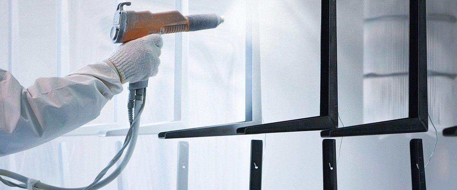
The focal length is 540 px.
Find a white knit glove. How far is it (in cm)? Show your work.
Location: (138, 58)
Endpoints: (118, 72), (162, 41)
Size in pixels = sqrt((162 - 118)^2 + (72 - 41)^2) = 54 px
True size ≈ 12.0 cm
Depth = focal length * true size / size in pixels = 540 * 12.0 / 54 = 120.0 cm
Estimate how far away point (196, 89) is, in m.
1.699
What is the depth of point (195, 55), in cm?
169.1
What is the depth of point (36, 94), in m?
1.075
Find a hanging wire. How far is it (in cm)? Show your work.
Location: (435, 142)
Endpoints: (426, 167), (429, 114)
Size in pixels = sqrt((429 - 426)^2 + (167 - 114)^2) = 53 px
True size ≈ 13.9 cm
Depth = focal length * true size / size in pixels = 540 * 13.9 / 53 = 141.6 cm
